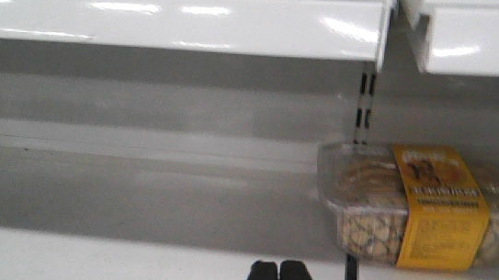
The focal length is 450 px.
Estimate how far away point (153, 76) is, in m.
0.64
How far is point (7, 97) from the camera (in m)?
0.71
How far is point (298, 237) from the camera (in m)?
0.54
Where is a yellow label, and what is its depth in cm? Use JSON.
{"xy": [448, 209], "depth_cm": 42.4}
